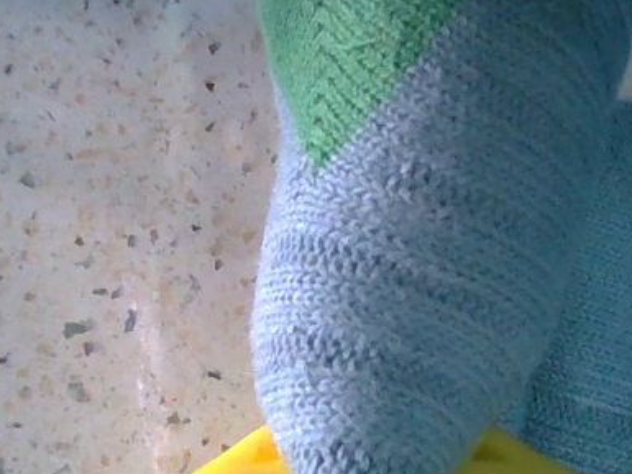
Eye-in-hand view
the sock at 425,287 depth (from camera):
0.068 metres
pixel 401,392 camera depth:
0.066 metres
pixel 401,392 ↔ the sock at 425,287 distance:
0.011 metres
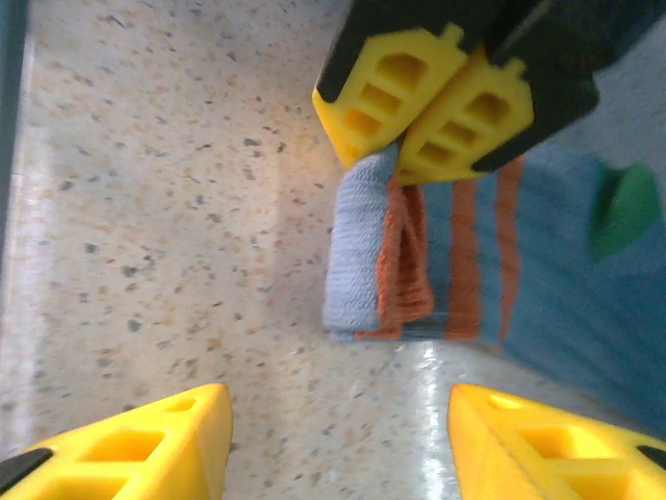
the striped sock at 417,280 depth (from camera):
0.130 metres
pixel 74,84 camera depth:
0.126 metres
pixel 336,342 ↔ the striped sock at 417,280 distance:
0.036 metres
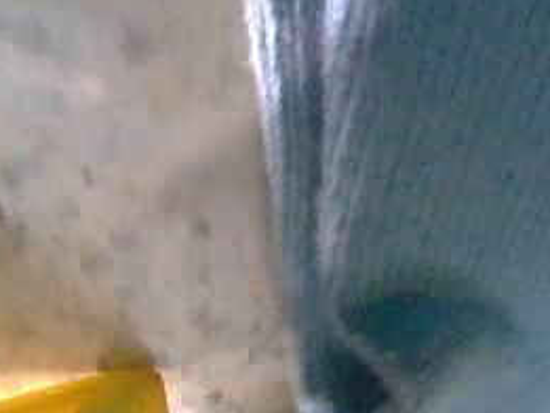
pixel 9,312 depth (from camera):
0.082 metres
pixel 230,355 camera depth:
0.102 metres
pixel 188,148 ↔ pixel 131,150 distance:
0.005 metres
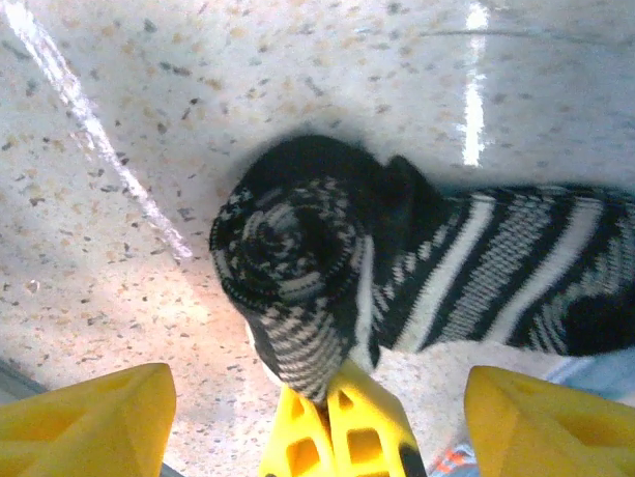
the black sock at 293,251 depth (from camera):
0.105 metres
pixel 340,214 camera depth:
0.108 metres
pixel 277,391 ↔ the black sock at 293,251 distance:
0.122 metres
